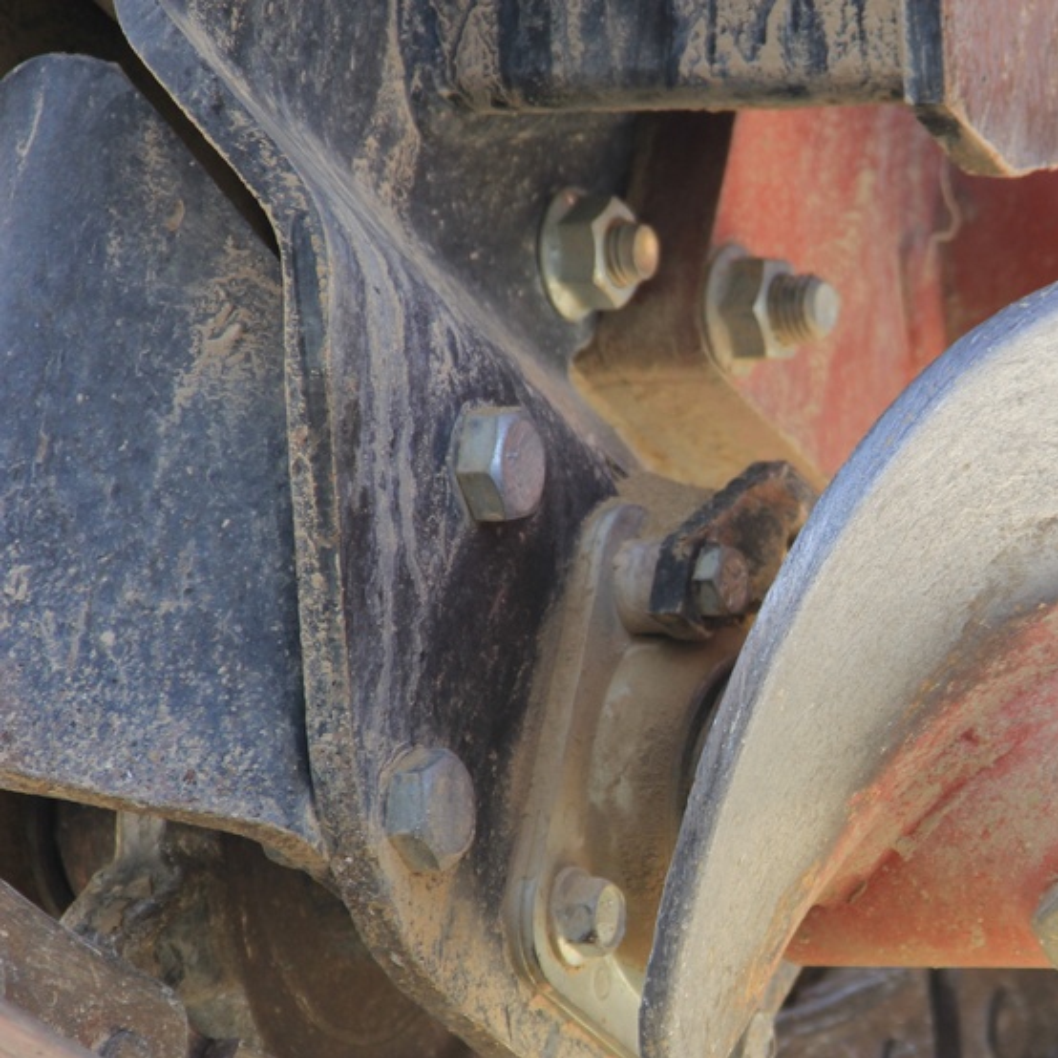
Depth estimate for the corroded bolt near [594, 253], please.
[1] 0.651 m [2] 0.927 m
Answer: [2]
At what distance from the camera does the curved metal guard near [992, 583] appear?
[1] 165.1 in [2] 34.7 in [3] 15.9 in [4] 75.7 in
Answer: [2]
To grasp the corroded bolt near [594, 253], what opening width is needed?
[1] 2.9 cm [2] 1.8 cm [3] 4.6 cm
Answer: [1]
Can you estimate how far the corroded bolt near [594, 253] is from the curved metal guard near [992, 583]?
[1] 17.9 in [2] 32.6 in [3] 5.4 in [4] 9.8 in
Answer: [3]
